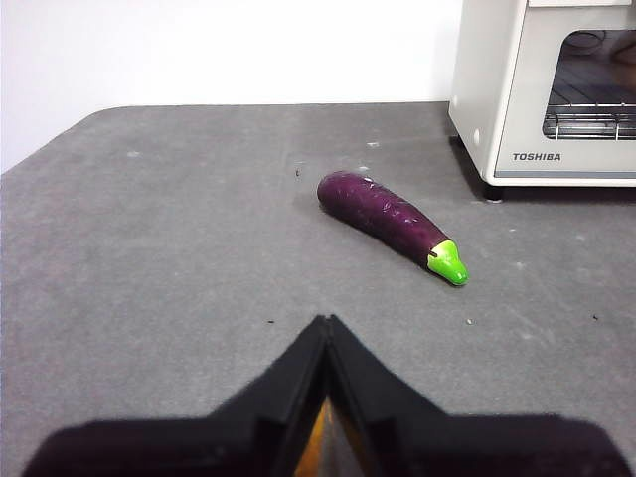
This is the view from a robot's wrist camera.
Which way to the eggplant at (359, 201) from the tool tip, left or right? right
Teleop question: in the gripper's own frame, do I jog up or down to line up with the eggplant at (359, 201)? down
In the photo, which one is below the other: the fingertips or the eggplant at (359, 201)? the fingertips
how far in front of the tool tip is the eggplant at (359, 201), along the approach 26.4 centimetres
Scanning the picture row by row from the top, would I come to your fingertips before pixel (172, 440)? yes
